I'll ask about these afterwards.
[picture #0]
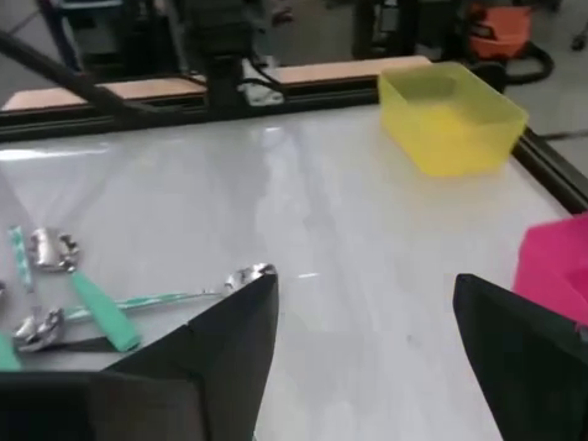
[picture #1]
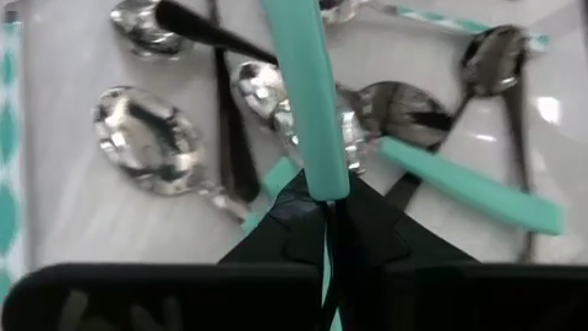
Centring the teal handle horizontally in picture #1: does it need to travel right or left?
left

